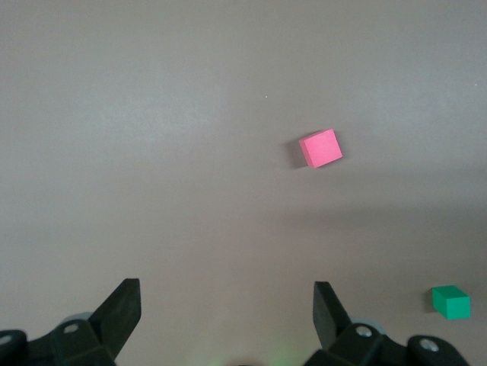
width across the pink cube near (320, 146) ... 6.7 cm
the pink cube near (320, 146) observed depth ... 57.3 cm
